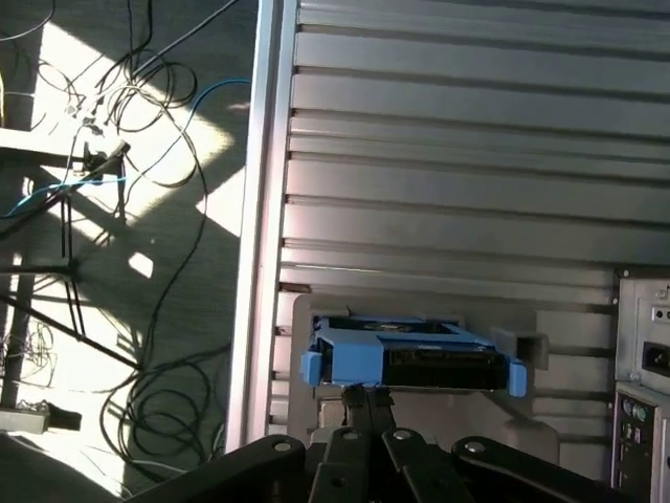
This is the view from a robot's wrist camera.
How far away does the ribbed metal table near (471, 157) sit from the point where this was shot? 14.8 inches.
What's the camera's distance to the disk near (414, 359)? 8.6 inches.
What's the distance to the spot at pixel (111, 144) from the camera position? 46.2 inches.
Depth to the spot at pixel (554, 389), please. 14.7 inches.
farther from camera: the spot at pixel (496, 246) or the spot at pixel (174, 101)? The spot at pixel (174, 101).
Of the two, the spot at pixel (653, 40) and the spot at pixel (20, 18), which one is farther back? The spot at pixel (20, 18).
From the camera's point of view, is the spot at pixel (501, 94) more than 30 inches away? True or false? False.
Measure the disk near (414, 359) to the ribbed metal table near (471, 157), straight line. 9.0 inches.
